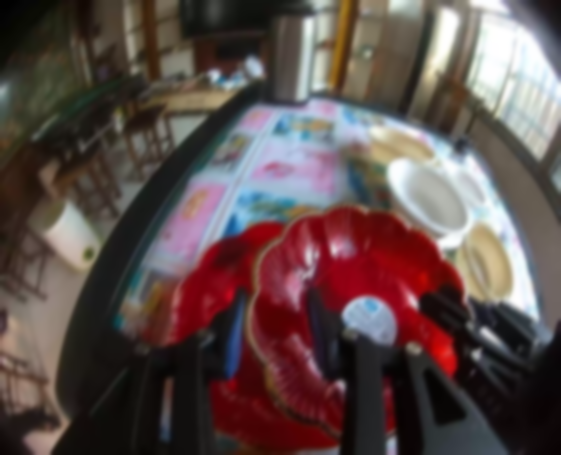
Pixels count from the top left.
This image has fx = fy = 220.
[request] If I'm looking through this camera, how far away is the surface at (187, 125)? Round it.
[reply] 70 in
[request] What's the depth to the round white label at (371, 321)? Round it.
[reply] 5 in
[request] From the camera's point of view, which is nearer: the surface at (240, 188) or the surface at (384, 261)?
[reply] the surface at (384, 261)
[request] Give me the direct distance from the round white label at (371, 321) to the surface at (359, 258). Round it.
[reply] 2 in
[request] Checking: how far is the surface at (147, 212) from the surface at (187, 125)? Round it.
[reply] 78 in
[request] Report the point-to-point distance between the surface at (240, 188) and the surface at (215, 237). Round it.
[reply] 3 in
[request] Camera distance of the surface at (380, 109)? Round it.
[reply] 21 in
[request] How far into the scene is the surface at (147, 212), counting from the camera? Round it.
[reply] 10 in
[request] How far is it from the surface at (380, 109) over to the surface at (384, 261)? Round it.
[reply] 24 in
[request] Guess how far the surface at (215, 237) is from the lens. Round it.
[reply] 9 in
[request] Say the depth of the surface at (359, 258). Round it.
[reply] 6 in
